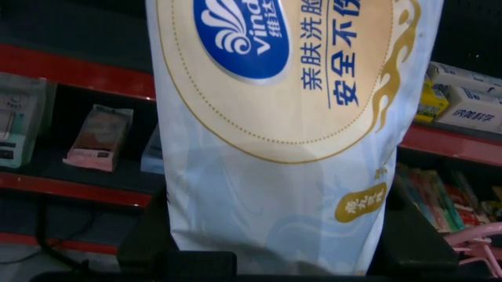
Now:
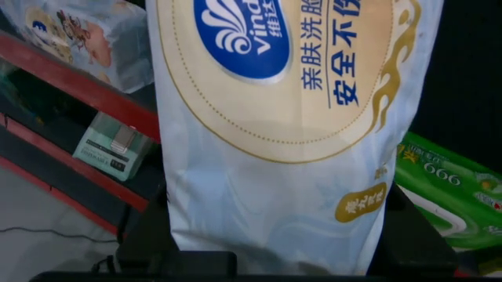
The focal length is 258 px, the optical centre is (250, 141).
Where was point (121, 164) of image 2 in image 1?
[7, 151]
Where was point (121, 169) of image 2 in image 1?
[10, 157]
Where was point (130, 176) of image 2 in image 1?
[24, 162]
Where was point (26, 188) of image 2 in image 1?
out of view
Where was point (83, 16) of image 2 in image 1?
out of view
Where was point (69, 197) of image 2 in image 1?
out of view
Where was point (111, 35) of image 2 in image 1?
out of view
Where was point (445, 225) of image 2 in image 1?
hidden
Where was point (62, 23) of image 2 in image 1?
out of view
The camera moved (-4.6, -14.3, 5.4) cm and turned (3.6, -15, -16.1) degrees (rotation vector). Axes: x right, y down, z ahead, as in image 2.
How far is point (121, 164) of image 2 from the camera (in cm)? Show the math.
Same point in image 1: (7, 151)
Lens distortion: small
Corrected for the turn = (7, 151) rotated by (-3.6, 15, 16.1) degrees = (114, 116)
Disparity in y = 116 - 164 = -48 px
Pixels from centre = 116 - 141 = -25 px
Depth = (focal length * move down - pixels from centre * move ahead) / disparity = (258 * (-14.3) - (-25) * 5.4) / (-48) = (-3689.4 - (-135)) / (-48) = -3554.4 / (-48) = 74.0 cm
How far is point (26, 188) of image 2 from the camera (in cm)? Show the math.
Same point in image 1: out of view, so can't triangulate
Depth by eye: about 128.6 cm
